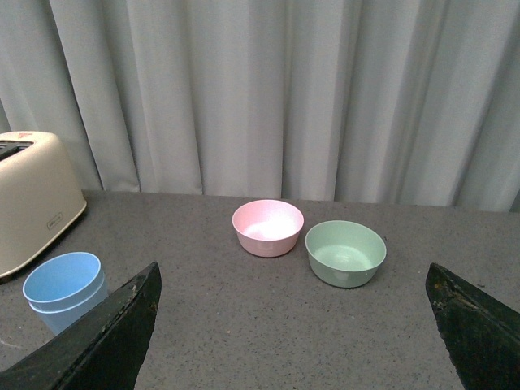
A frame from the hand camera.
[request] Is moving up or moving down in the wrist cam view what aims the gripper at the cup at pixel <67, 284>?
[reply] down
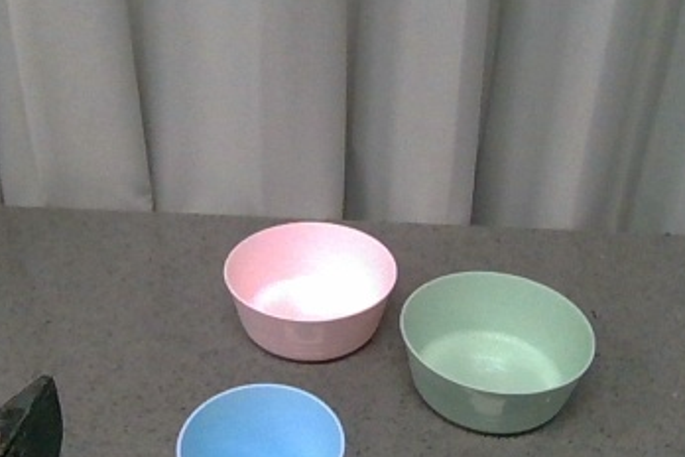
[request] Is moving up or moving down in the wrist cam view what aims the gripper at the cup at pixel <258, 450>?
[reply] down
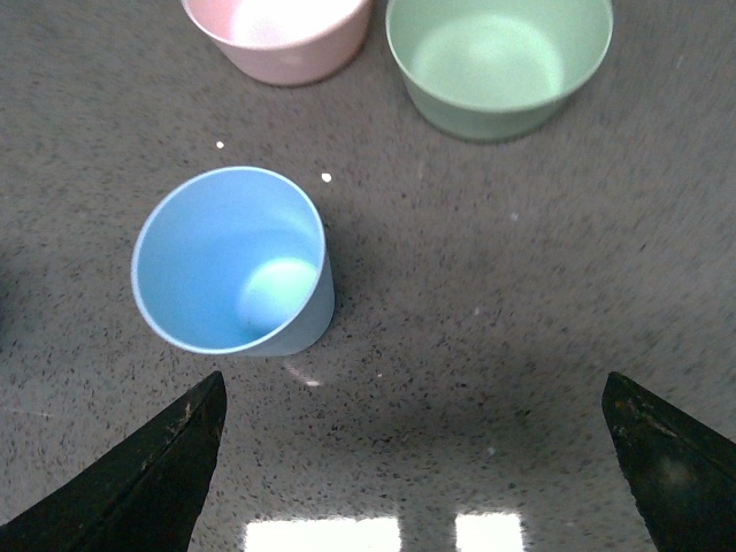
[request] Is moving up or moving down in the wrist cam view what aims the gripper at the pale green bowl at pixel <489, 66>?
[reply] up
